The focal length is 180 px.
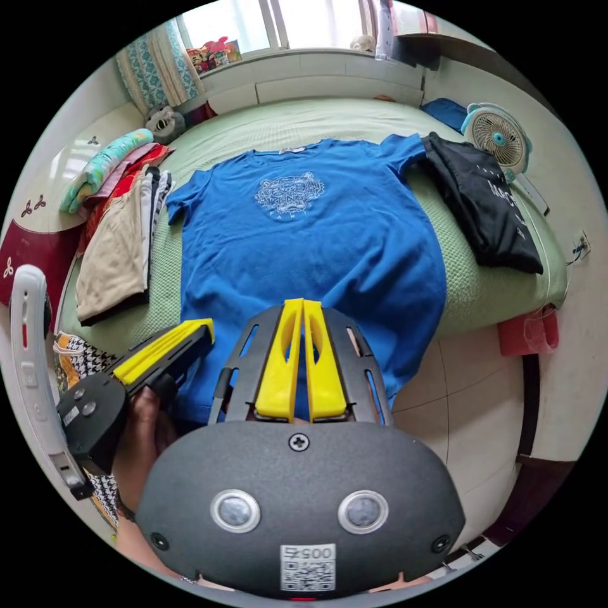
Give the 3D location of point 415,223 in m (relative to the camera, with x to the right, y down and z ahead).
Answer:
(0.162, -0.126, 0.216)

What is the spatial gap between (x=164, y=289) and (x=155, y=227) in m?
0.169

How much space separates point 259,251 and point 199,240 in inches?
5.02

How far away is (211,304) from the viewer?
22.6 cm

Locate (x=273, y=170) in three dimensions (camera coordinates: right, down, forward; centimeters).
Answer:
(-6.8, -28.7, 30.0)

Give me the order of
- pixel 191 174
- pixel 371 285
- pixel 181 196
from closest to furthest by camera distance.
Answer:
pixel 371 285
pixel 181 196
pixel 191 174

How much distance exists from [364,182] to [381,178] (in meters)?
0.035

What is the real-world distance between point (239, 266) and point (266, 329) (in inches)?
6.91

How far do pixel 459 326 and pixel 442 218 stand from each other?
0.594ft

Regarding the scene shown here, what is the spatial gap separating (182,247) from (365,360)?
0.345 meters

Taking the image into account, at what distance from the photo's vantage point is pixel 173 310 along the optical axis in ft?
0.808

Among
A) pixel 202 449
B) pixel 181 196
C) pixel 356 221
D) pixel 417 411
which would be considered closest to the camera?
pixel 202 449

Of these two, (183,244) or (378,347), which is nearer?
(378,347)

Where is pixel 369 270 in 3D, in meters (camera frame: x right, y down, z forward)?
(0.078, -0.047, 0.206)

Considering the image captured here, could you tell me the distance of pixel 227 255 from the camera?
0.802 feet

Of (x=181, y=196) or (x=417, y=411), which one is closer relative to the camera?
(x=181, y=196)

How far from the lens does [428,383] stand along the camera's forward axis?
55.3cm

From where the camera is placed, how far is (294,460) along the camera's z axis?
4.0 cm

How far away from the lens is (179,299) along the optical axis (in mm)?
250

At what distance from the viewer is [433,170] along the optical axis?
219 millimetres

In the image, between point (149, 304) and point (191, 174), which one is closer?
point (149, 304)

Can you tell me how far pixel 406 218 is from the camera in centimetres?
22.2

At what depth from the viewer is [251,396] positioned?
0.204 feet
